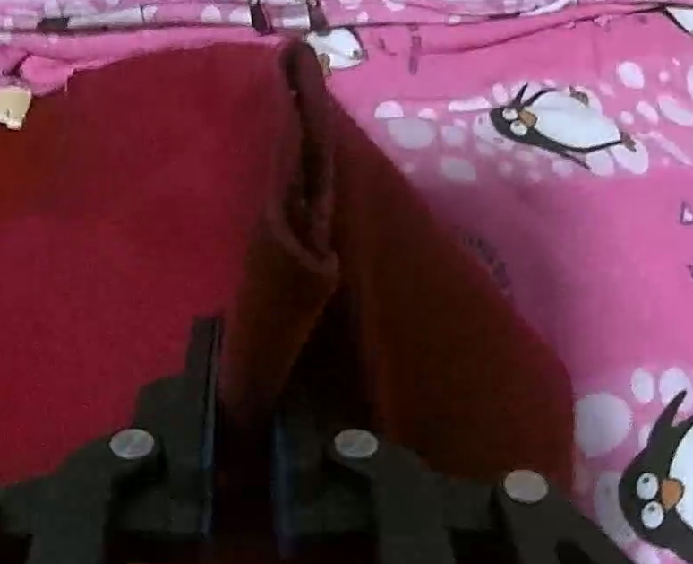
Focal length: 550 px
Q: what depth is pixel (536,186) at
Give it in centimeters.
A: About 17.7 centimeters from the camera.
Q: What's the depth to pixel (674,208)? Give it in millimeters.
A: About 165 millimeters from the camera.
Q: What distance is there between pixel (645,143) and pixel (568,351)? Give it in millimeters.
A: About 96 millimeters, straight-line.
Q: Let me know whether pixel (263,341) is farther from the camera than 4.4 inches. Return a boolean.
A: false
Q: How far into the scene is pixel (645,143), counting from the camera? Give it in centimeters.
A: Looks like 18.3 centimeters.
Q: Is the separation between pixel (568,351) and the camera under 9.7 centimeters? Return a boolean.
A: false
